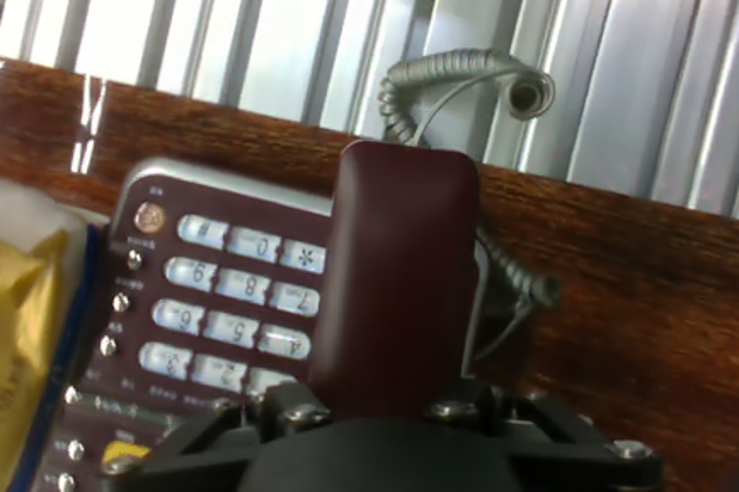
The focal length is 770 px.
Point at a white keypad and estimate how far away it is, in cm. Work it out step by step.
Pixel: (203, 230)
Edge pixels: (178, 225), (224, 236)
Size in pixels = √((224 − 178)² + (236 − 225)²) = 47 px
Real size ≈ 2.1 cm
Distance = focal length × real size ÷ size in pixels = 770 × 2.1 ÷ 47 = 34.4 cm
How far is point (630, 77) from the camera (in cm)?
35.6
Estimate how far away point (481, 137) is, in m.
0.359
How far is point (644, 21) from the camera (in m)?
0.355
